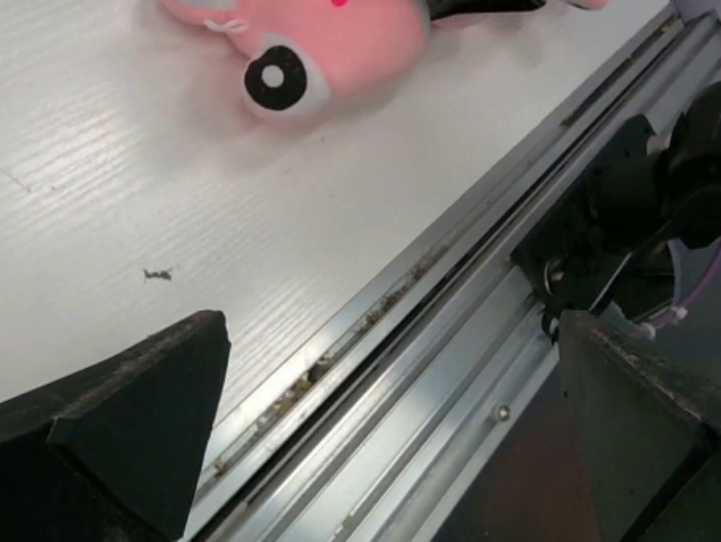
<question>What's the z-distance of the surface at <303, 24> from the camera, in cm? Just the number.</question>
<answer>27</answer>
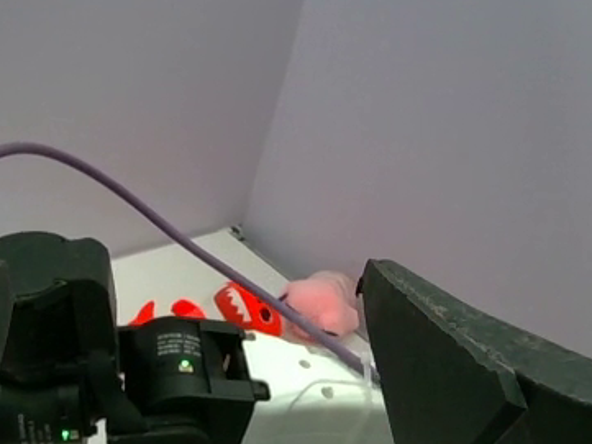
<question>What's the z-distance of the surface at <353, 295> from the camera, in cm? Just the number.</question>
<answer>109</answer>
